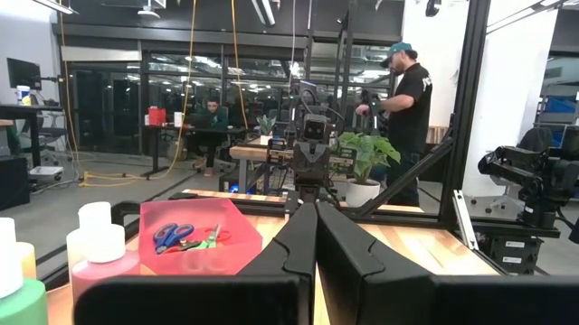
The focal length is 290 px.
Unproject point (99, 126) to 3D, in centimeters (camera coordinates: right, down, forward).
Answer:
(-300.0, -60.8, 455.8)

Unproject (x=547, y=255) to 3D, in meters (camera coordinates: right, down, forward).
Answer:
(2.290, 0.809, 2.589)

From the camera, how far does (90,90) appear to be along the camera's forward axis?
14.722 feet

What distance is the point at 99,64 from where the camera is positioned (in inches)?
174.42

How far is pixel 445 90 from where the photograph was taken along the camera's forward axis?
12.005ft

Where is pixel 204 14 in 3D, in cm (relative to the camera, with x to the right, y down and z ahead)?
(-130.7, -225.9, 435.9)

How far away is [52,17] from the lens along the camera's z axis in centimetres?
415.6

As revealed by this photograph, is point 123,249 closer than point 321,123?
Yes

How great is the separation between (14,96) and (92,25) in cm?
161.2

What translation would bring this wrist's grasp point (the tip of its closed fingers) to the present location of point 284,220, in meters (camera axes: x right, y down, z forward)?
(-0.027, 0.122, 0.638)

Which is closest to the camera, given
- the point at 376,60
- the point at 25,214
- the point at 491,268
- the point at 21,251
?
the point at 21,251

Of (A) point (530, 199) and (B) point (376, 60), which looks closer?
(A) point (530, 199)

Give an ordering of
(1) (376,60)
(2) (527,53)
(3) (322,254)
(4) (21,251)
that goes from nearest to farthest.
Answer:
(3) (322,254), (4) (21,251), (2) (527,53), (1) (376,60)

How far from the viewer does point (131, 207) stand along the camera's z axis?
0.663 m

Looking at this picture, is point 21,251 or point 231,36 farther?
point 231,36

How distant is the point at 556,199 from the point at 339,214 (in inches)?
34.33

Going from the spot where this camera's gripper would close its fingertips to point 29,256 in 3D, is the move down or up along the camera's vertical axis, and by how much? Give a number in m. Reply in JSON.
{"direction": "down", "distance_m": 0.059}

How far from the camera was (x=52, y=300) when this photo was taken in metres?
0.318

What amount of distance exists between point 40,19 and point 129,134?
188.0 cm

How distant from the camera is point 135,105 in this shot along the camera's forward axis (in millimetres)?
4506

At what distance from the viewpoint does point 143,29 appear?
4340 mm

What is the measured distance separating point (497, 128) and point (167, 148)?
14.364ft

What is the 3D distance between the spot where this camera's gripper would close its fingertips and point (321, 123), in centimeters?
50.6

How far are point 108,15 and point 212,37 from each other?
5.085 ft

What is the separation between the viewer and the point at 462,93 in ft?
2.293

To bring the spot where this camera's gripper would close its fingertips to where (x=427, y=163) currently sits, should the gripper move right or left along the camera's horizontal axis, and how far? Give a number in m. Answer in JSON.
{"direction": "right", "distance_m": 0.330}

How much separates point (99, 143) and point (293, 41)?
11.219 ft
